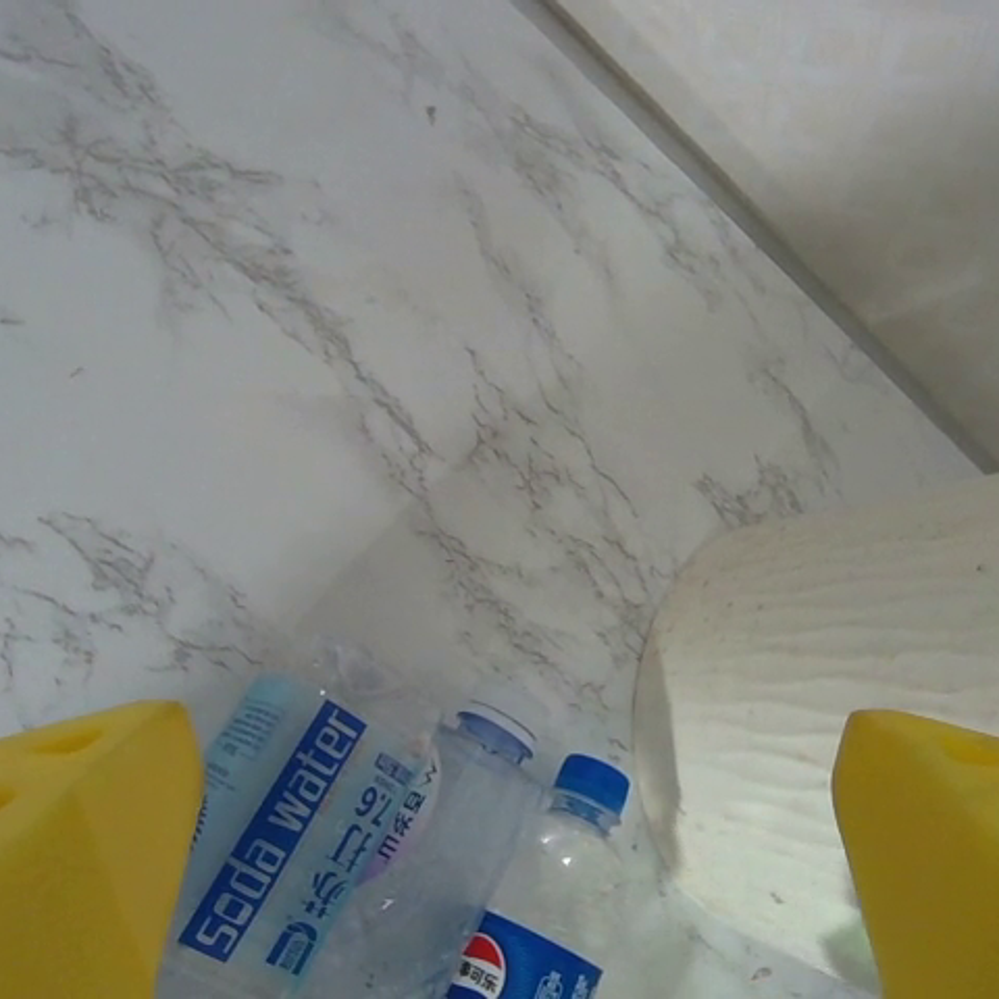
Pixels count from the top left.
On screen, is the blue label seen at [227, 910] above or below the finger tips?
Below
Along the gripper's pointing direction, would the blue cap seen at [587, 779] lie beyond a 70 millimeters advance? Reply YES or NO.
YES
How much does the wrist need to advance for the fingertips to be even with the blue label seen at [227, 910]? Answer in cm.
7.1 centimeters
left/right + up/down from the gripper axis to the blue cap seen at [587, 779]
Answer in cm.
Right 2.8 centimeters; down 19.3 centimeters
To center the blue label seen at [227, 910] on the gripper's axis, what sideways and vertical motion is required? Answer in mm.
Left 82 millimeters; down 141 millimeters
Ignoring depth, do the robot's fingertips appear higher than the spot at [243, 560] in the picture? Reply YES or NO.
NO
